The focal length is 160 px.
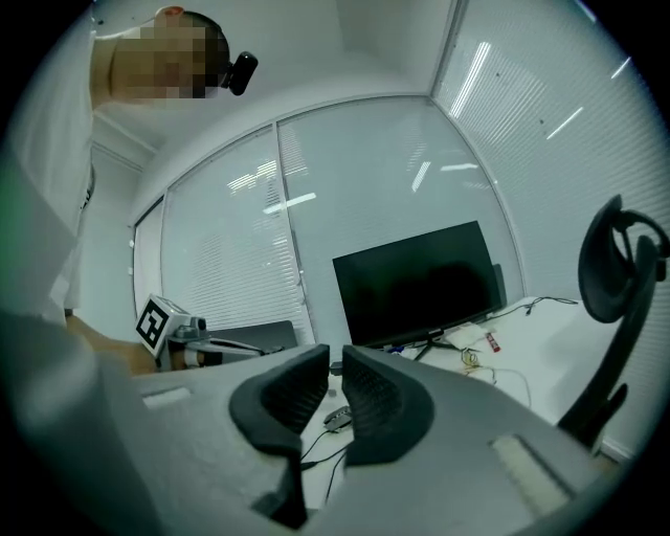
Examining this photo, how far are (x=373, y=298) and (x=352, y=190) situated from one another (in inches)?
23.15

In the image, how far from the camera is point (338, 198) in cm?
80.9

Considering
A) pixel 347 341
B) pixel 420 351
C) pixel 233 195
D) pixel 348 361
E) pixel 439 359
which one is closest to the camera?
pixel 348 361

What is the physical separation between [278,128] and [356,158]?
72.1 cm

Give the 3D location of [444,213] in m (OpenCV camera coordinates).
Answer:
(0.582, -0.287, 0.722)

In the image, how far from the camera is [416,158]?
0.78 meters

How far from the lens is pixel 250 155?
37.28 inches

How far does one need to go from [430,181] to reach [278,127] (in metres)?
1.17

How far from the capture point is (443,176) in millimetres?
745

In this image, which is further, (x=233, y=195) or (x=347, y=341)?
(x=233, y=195)

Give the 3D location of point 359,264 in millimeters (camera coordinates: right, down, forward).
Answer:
(92, -9, 592)

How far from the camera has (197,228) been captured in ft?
3.08

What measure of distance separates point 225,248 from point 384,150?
1158mm

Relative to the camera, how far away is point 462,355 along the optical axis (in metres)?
0.43

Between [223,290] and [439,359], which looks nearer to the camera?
[439,359]

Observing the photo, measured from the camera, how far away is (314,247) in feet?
2.60

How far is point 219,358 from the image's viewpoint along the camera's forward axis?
15.6 centimetres

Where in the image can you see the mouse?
(338,416)
